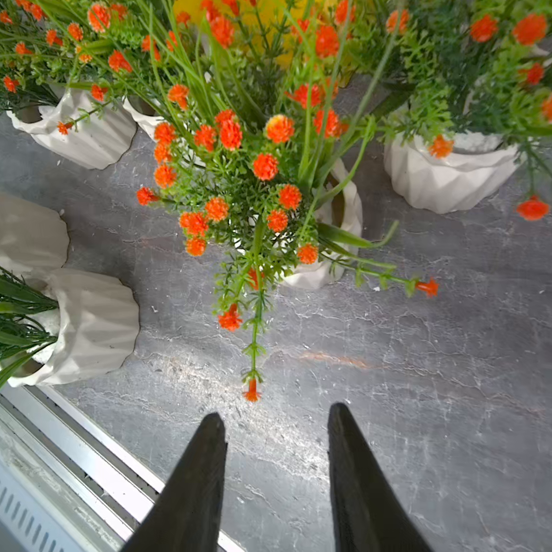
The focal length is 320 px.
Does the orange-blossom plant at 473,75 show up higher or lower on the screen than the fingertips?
higher
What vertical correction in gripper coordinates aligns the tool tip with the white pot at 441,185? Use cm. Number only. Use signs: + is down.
-3.3
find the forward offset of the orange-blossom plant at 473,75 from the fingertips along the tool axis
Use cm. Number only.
8.9
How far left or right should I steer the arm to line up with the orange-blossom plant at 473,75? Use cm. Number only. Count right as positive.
8.4
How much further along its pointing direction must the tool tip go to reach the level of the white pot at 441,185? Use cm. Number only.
14.0
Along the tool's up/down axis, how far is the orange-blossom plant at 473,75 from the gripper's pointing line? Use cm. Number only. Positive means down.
-9.0
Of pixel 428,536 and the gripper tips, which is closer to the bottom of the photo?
pixel 428,536
